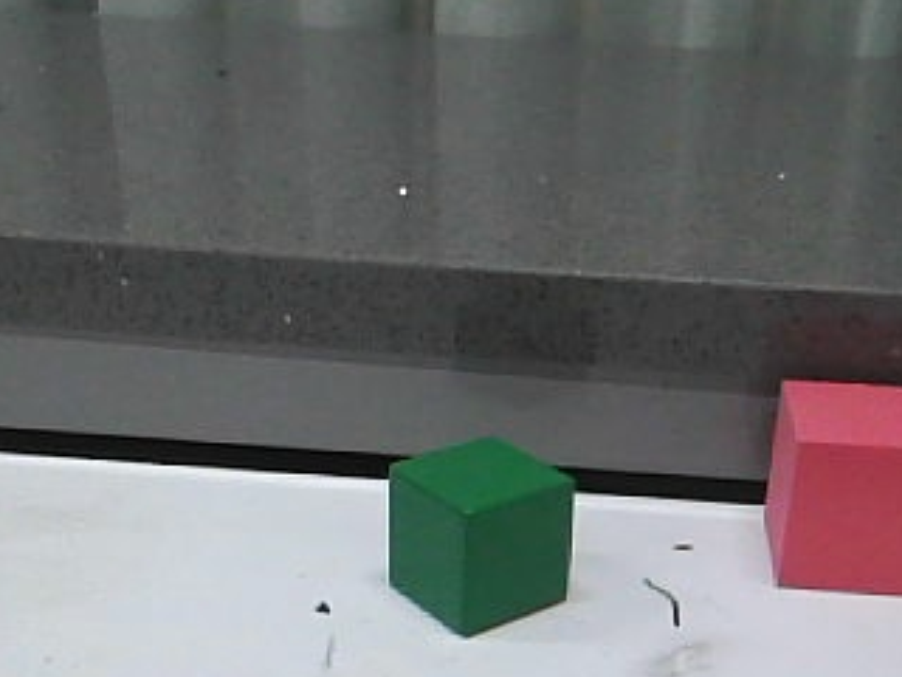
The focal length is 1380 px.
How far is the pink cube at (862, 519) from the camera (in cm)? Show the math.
Physical size ≈ 7.9 cm
Edges: (857, 591), (873, 389)
Size in the image = √((873 - 857)² + (591 - 389)²) = 203 px
Distance from the camera = focal length · physical size / size in the image = 1380 · 7.9 / 203 = 53.7 cm
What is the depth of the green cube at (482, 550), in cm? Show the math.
Physical size ≈ 7.0 cm
Edges: (482, 441), (482, 630)
Size in the image = 630 - 441 = 189 px
Distance from the camera = focal length · physical size / size in the image = 1380 · 7.0 / 189 = 51.1 cm
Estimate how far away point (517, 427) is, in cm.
58.8
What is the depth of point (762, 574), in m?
0.535
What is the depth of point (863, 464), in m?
0.499
